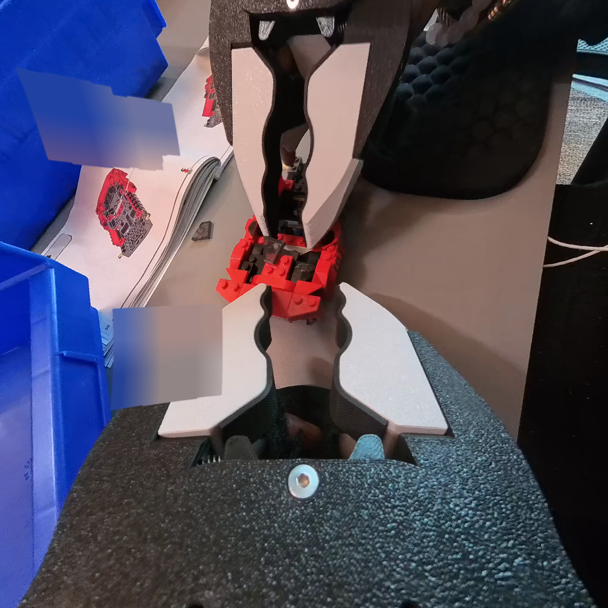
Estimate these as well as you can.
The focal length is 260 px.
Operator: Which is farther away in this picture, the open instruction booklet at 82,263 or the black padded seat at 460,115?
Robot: The open instruction booklet is deeper.
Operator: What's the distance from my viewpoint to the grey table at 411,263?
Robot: Roughly 17.2 centimeters from the viewpoint.
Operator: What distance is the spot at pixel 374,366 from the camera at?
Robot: Estimated at 7.9 centimeters.
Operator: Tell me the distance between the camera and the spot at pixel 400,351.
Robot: It's 8.4 centimeters away.
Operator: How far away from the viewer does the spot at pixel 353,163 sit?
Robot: I'd estimate 12.4 centimeters.
